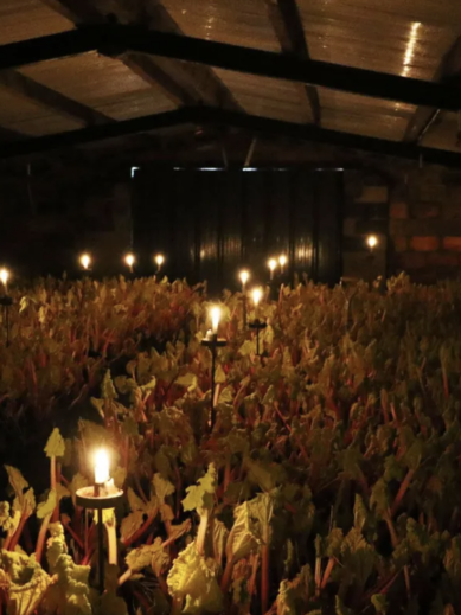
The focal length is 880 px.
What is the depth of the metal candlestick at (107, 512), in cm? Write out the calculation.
Endpoints: (79, 488), (115, 590)
True size ≈ 24.3 cm
Apparent size = √((115 - 79)² + (590 - 488)²) = 108 px
Depth = focal length · true size / apparent size = 880 · 24.3 / 108 = 198.0 cm
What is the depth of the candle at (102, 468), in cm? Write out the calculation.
Endpoints: (101, 447), (102, 484)
True size ≈ 8.3 cm
Apparent size = √((102 - 101)² + (484 - 447)²) = 37 px
Depth = focal length · true size / apparent size = 880 · 8.3 / 37 = 197.4 cm
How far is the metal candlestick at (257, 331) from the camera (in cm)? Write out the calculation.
Endpoints: (262, 320), (256, 355)
True size ≈ 21.0 cm
Apparent size = √((262 - 256)² + (355 - 320)²) = 36 px
Depth = focal length · true size / apparent size = 880 · 21.0 / 36 = 513.3 cm
